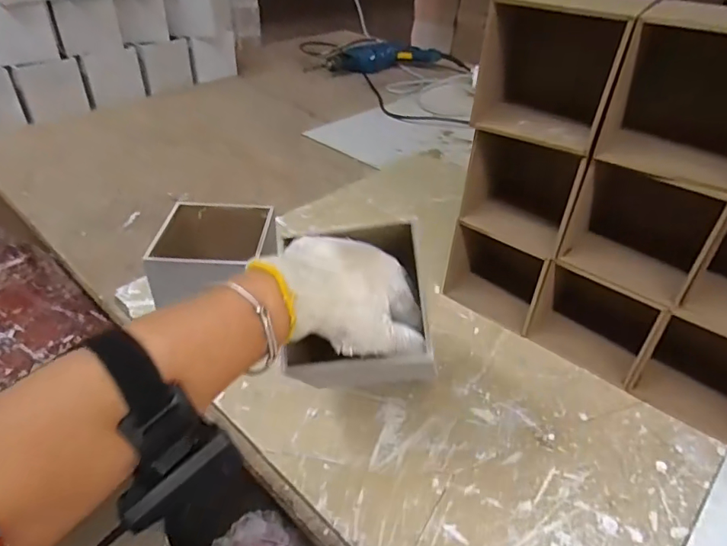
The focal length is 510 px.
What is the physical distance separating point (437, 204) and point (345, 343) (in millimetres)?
485

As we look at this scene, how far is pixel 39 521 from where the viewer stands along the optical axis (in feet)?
0.766

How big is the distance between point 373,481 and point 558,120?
1.204 feet

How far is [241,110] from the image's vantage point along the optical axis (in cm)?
110.6

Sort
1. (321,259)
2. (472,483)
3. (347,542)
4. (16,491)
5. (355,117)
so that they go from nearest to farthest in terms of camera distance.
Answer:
(16,491)
(321,259)
(347,542)
(472,483)
(355,117)

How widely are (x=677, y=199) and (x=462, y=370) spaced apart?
0.853 ft

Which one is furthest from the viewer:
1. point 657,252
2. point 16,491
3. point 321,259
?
point 657,252

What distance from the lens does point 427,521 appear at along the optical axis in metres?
0.406

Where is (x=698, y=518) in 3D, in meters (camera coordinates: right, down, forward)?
(0.274, 0.201, 0.414)

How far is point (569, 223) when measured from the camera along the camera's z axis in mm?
483

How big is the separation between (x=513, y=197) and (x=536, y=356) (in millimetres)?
176

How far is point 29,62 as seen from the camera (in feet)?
3.316

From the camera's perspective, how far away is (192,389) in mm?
276

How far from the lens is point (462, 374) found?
528mm

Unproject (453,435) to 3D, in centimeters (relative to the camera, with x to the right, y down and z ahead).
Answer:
(8.4, 15.0, 47.0)

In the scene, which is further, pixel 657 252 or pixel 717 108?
pixel 657 252

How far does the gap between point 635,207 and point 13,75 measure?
1129 mm

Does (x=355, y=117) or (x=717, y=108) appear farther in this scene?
(x=355, y=117)

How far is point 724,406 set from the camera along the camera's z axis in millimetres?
500

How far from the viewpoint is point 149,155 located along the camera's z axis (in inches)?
36.65

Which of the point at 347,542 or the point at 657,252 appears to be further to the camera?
the point at 657,252

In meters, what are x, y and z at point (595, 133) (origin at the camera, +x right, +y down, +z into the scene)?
(0.195, -0.117, 0.425)

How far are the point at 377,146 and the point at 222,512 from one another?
79.1 cm
